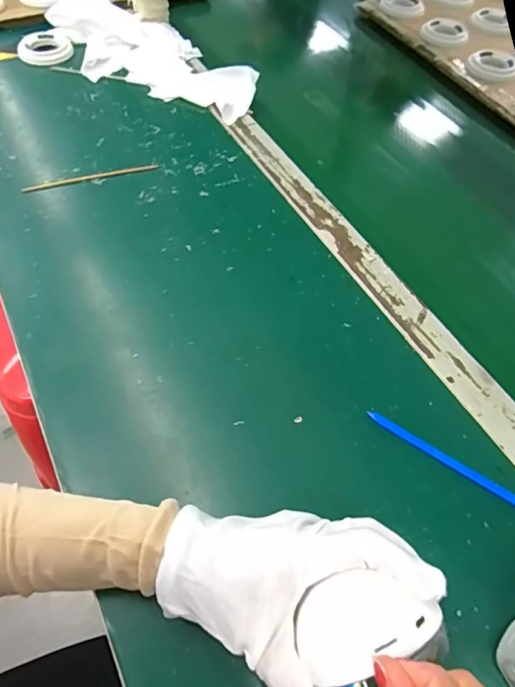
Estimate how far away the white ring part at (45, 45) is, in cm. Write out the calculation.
Edge pixels: (17, 55), (73, 45)
Real size ~ 8.0 cm
Size in pixels = sqrt((73 - 17)**2 + (55 - 45)**2) = 57 px
Focal length ~ 470 px
Depth = focal length * real size / size in pixels = 470 * 8.0 / 57 = 66.0 cm
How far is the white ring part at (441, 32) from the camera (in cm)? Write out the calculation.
Edge pixels: (420, 29), (468, 36)
Real size ~ 7.8 cm
Size in pixels = sqrt((468 - 420)**2 + (36 - 29)**2) = 49 px
Depth = focal length * real size / size in pixels = 470 * 7.8 / 49 = 74.8 cm
